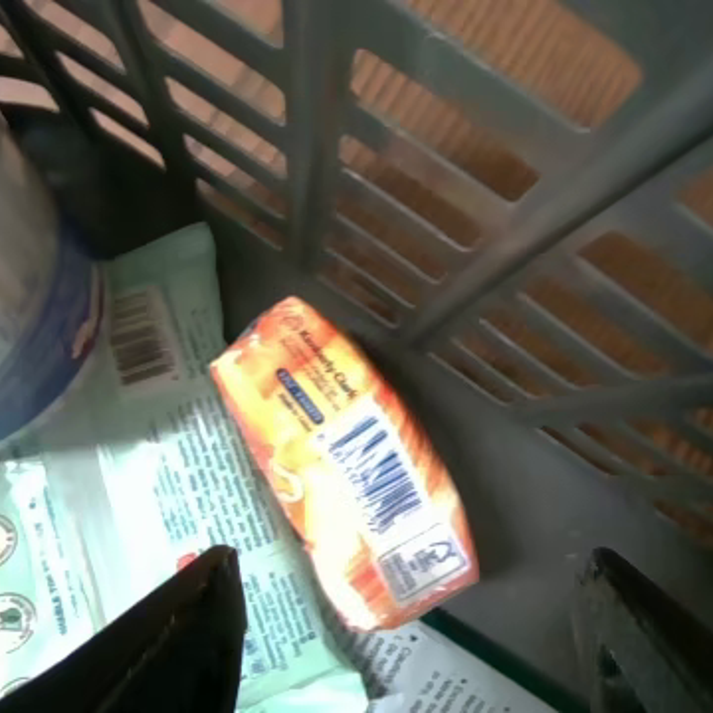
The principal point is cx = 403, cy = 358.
Question: camera frame is x right, y up, z backward. where is the teal packet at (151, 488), in inches?
Answer: (-2.4, -1.3, -6.2)

Question: Taking the camera as the origin, where is the barcode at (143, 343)? Express it as x, y, z in inches along x right, y up, z backward.
Answer: (-2.6, 0.1, -6.5)

